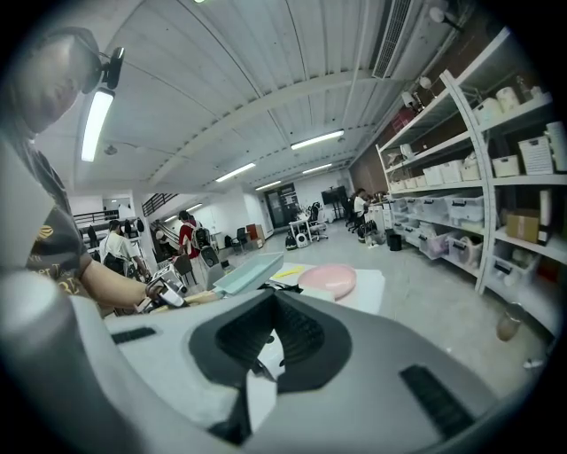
the point at (284, 144) observed depth	3.2 m
the point at (193, 274) observed depth	2.7 m
the point at (353, 204) observed depth	4.0 m
